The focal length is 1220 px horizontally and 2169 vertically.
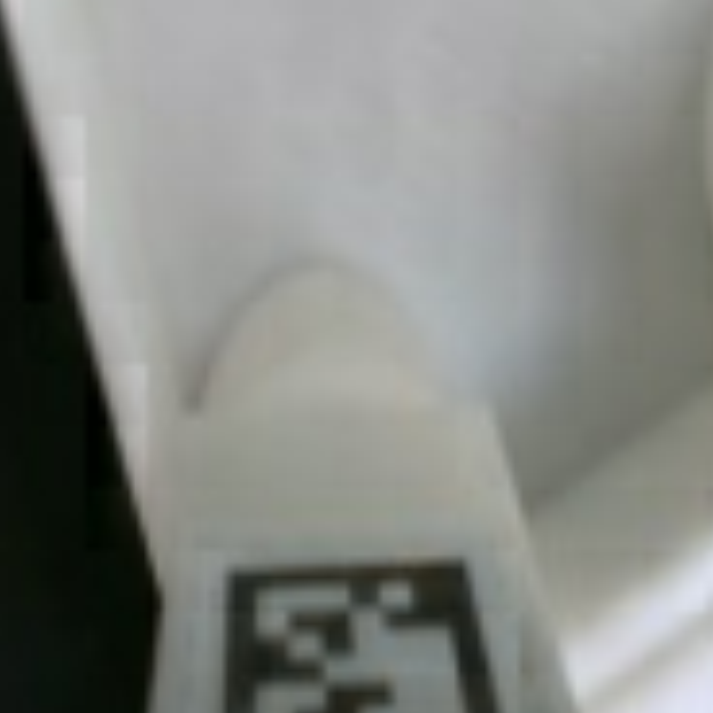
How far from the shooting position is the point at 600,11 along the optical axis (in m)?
0.147

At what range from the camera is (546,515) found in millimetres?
153

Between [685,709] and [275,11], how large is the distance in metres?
0.063

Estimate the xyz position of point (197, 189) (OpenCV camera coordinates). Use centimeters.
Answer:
(-1.9, -1.1, 14.5)

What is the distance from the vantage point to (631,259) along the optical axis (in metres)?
0.151

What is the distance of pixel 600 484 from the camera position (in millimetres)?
152

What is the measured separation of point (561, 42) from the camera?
14.7cm

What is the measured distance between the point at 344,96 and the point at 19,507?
5.0 centimetres

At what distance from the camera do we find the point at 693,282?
0.152m

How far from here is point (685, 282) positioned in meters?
0.152

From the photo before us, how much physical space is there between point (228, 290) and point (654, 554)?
2.04 inches

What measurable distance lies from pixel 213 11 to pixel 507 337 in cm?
4.2

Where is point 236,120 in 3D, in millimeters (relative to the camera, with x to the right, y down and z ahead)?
(-14, -16, 144)

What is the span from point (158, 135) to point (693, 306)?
0.216ft

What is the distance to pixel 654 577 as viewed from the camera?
0.434 ft

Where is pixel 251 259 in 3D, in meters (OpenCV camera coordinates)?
(-0.013, -0.007, 0.146)

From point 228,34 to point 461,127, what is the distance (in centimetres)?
2.8

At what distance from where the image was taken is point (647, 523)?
0.140 metres
